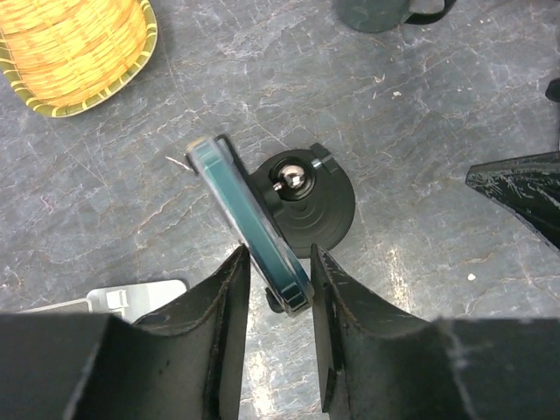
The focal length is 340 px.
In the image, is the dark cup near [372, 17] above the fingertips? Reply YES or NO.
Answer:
YES
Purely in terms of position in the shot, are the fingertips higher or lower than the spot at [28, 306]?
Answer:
higher
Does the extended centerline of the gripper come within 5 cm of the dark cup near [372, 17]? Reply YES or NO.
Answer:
NO
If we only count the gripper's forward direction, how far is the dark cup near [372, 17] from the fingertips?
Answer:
27.7 cm
